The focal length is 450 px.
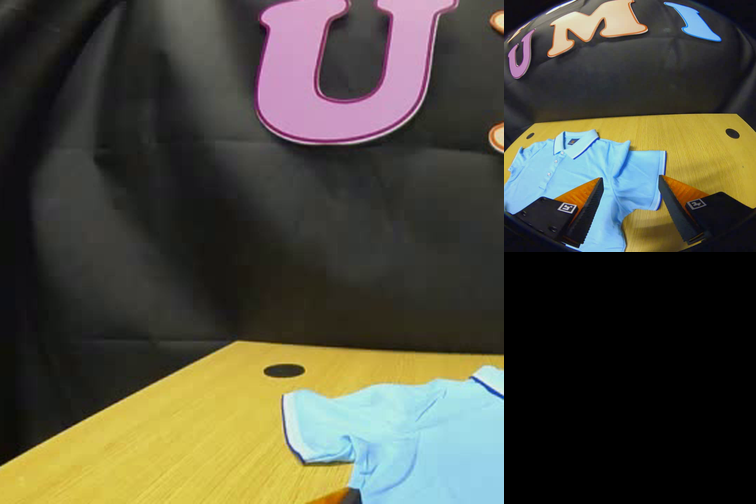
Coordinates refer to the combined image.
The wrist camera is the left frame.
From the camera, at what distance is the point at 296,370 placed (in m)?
0.556

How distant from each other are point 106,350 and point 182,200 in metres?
0.313

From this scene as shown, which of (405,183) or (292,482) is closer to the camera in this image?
(292,482)

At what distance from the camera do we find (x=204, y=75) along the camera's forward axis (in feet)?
2.352

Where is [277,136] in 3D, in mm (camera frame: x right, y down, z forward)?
(25, -198, 676)

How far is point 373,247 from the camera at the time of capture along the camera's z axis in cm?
62.8

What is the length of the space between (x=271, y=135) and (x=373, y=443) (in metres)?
0.523

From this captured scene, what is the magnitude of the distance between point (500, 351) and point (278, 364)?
1.071 ft

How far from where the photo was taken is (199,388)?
20.00 inches

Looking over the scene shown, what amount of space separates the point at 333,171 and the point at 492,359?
15.43 inches

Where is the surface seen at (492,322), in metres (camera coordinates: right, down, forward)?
(0.340, 0.115, 0.558)

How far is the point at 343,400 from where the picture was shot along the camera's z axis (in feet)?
1.432

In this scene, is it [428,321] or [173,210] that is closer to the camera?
[428,321]

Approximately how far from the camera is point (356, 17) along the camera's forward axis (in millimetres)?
641

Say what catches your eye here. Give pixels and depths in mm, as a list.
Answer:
- wooden table (149, 479): 306 mm

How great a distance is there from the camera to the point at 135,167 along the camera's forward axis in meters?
0.745

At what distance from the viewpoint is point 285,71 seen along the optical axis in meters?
0.673

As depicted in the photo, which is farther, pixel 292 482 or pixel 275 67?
pixel 275 67
